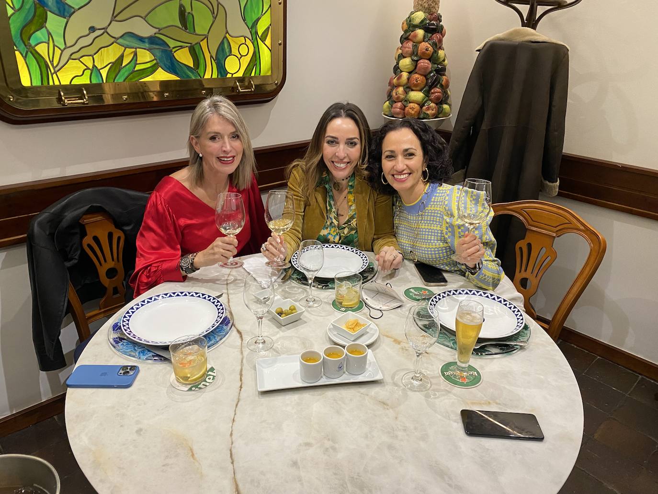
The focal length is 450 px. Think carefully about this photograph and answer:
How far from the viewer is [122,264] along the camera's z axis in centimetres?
206

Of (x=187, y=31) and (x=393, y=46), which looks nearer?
(x=187, y=31)

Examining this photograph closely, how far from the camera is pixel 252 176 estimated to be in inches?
86.3

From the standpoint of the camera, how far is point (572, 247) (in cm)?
279

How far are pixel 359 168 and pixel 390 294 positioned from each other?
0.75 m

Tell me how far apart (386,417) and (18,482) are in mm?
844

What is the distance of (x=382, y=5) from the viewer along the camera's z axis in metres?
3.03

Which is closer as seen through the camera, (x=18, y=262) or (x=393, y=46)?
(x=18, y=262)

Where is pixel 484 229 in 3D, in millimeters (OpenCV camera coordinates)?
(628, -71, 1818)

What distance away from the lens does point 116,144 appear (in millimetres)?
2123

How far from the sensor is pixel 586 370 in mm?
2680

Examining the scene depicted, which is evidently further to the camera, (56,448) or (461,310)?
(56,448)

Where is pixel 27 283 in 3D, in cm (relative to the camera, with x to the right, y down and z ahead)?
(-136, 17, 203)

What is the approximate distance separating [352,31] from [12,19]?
1.90m

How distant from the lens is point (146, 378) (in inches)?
46.4

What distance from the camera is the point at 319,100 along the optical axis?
9.49 feet

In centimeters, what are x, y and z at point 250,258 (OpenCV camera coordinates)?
(-33, 5, 188)

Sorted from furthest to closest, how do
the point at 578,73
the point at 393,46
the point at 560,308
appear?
the point at 393,46 → the point at 578,73 → the point at 560,308

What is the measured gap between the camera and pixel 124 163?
7.11 ft

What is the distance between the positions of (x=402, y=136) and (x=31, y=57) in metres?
1.51

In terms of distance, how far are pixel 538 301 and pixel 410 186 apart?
167 centimetres

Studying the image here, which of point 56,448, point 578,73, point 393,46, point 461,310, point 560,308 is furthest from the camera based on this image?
point 393,46

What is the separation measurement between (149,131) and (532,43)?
6.54 feet
